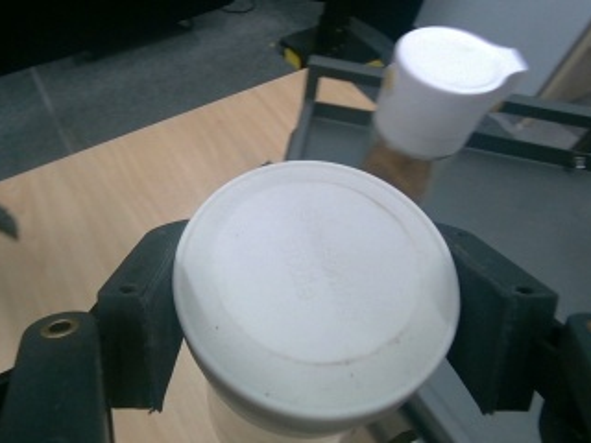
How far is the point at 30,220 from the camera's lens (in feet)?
1.44

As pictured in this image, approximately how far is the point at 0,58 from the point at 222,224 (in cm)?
157.0

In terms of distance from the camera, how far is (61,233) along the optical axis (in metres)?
0.43

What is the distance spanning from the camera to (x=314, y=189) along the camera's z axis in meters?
0.09

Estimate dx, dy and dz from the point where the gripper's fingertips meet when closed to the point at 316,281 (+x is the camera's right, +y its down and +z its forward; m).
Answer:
(0.003, 0.005, -0.033)

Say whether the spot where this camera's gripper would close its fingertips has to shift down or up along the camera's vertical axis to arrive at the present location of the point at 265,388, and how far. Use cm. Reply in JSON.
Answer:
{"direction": "down", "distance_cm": 2.1}

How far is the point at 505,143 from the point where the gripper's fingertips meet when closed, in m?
0.32

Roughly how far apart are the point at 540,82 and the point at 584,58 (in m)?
0.14

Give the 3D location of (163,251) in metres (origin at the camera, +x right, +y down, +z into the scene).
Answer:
(-0.027, 0.006, 0.081)

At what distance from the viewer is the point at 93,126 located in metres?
1.34

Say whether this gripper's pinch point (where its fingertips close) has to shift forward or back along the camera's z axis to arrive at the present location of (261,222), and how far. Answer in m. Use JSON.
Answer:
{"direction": "back", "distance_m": 0.026}

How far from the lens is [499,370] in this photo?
2.89 inches

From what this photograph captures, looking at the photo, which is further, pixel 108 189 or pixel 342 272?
pixel 108 189

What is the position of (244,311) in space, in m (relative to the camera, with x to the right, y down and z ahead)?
(-0.010, 0.017, 0.075)

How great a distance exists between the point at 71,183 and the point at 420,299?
500mm

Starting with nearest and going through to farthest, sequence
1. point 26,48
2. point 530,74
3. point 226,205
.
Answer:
point 226,205 < point 26,48 < point 530,74

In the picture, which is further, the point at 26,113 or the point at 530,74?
the point at 530,74

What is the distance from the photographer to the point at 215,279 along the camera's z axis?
7.8 centimetres

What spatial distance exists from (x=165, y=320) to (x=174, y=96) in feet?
5.01

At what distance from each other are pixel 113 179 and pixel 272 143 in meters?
0.21

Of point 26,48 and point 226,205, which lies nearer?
point 226,205

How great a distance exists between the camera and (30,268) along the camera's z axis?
1.334ft

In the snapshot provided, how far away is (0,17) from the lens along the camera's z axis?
45.48 inches

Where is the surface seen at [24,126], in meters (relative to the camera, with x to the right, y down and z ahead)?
(-0.919, -0.323, 1.299)

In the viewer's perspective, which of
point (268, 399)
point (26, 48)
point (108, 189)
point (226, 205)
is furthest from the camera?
point (26, 48)

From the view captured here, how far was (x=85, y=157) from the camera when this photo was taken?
0.50 metres
